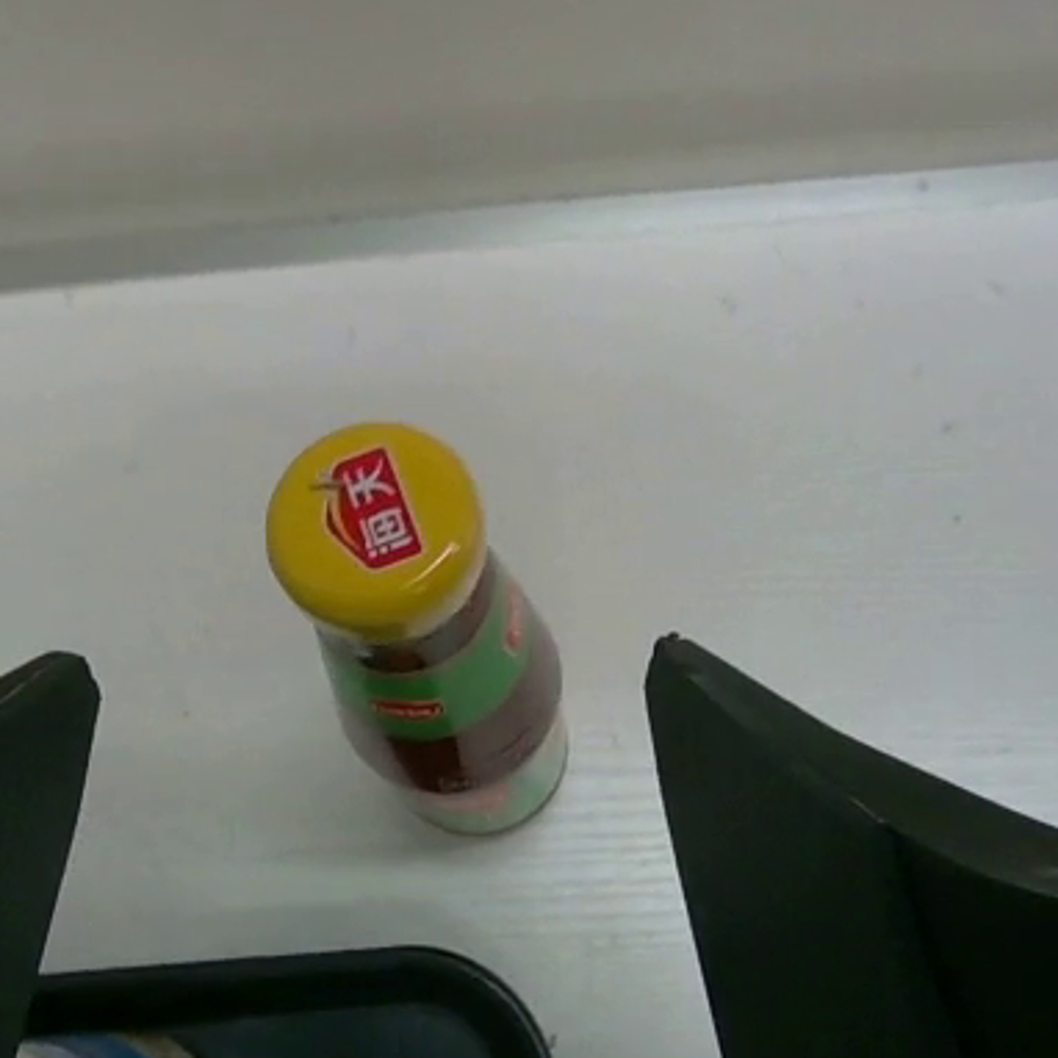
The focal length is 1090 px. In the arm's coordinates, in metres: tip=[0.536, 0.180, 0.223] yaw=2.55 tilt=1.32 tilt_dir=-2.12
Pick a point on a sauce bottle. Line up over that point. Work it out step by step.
Sauce bottle: at (438, 649)
Spot straight below the gripper: (494, 879)
Gap right in the image ≈ 0.006 m (as if seen from straight overhead; perspective puts the point's pixel left of the landing spot)
Gap up in the image ≈ 0.014 m
Image right, in the arm's axes = (cos(yaw), sin(yaw)) = (cos(2.55), sin(2.55)) = (-0.830, 0.558)
Image up, in the arm's axes = (-sin(yaw), cos(yaw)) = (-0.558, -0.830)
Move = gap right × image right + gap up × image up = 0.006 × (-0.830, 0.558) + 0.014 × (-0.558, -0.830) = (-0.013, -0.008) m
Goal = tip + move = (0.536, 0.180) + (-0.013, -0.008) = (0.523, 0.172) m
Length of the move = √((-0.013)² + (-0.008)²) = 0.015 m
Lined up already (within 0.02 m)? 0.015 < 0.02, so yes
